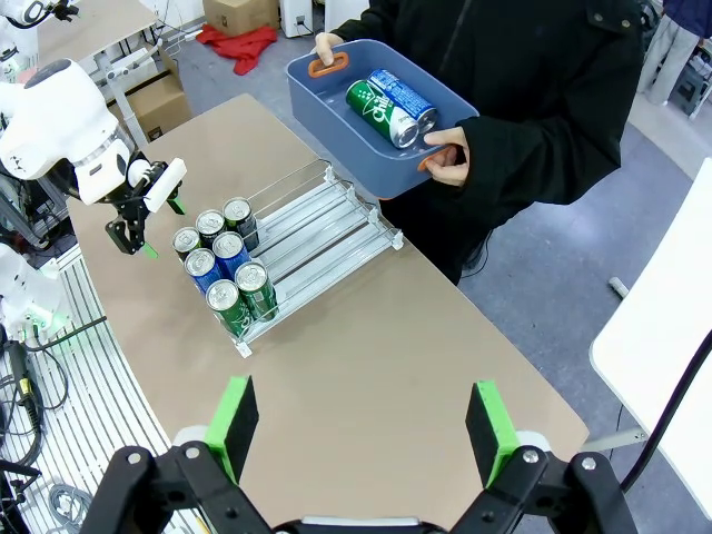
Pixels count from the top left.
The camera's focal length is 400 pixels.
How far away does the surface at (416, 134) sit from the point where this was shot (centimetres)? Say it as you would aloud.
fifty-eight centimetres
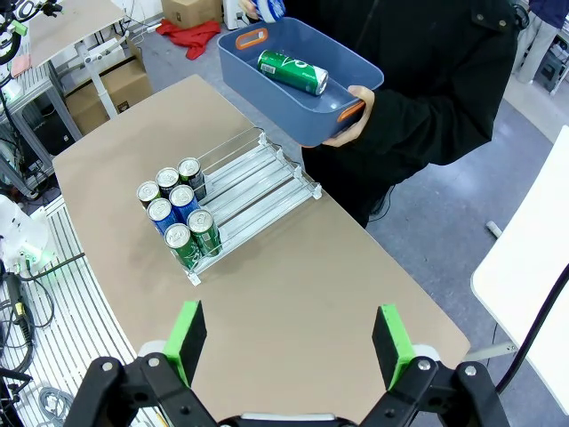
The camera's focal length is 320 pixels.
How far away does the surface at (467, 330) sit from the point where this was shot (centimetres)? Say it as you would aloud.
one hundred forty-eight centimetres
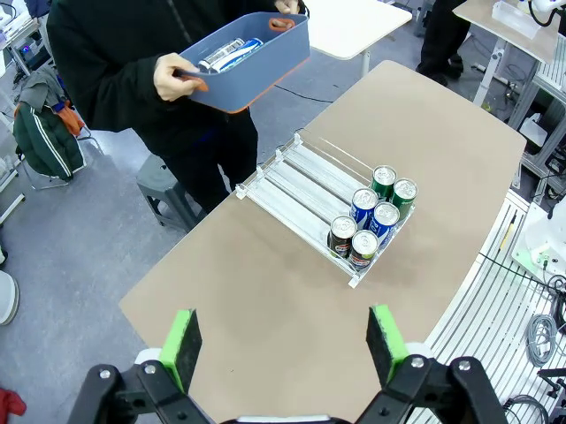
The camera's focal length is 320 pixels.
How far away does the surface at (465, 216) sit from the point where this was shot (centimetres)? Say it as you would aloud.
seventy-three centimetres
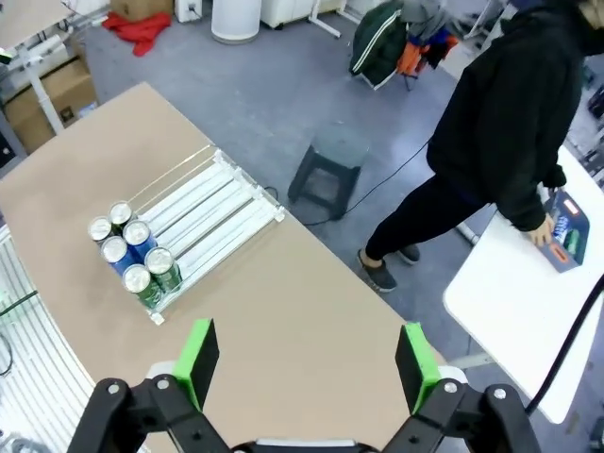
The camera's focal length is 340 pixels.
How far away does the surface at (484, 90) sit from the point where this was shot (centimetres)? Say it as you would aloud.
sixty-eight centimetres
